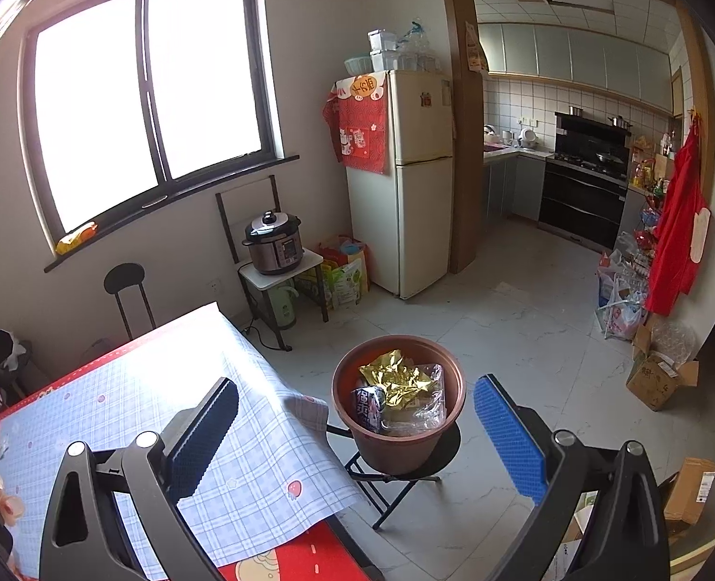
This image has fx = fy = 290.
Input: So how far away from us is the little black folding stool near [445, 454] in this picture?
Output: It's roughly 64.0 cm from the lens.
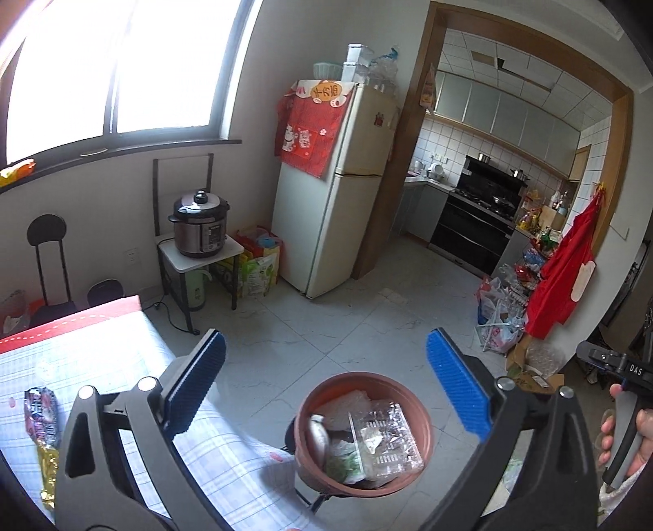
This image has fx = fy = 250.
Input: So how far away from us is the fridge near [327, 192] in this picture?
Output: It's roughly 134.9 cm from the lens.
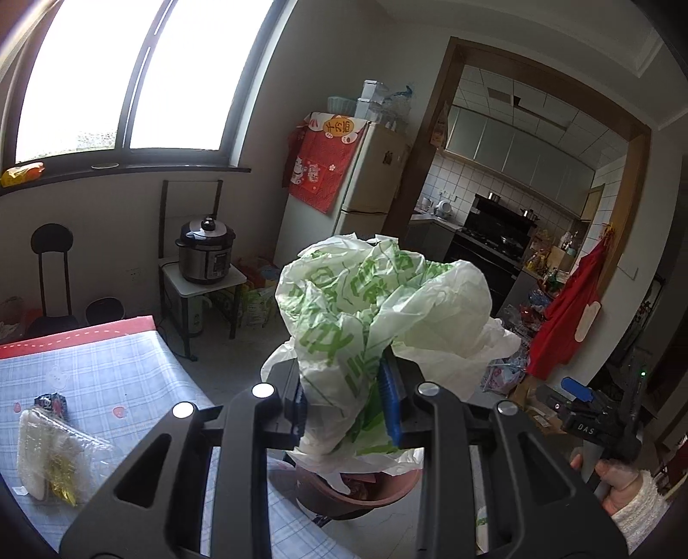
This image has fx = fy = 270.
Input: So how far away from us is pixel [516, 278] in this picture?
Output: It's roughly 256.3 cm from the lens.
